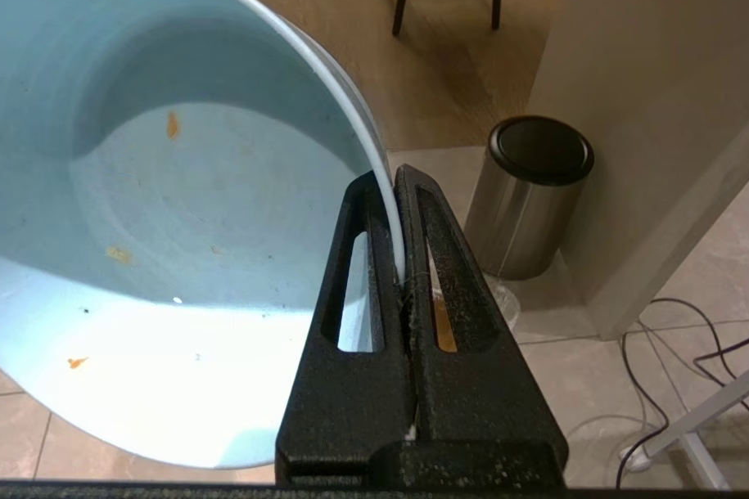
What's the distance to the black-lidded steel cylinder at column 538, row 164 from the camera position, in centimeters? The camera is 101.5 cm from the black-lidded steel cylinder at column 538, row 164.
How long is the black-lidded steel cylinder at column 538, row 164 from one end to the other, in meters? Around 0.360 m long.
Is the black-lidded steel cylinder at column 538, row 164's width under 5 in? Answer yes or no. no
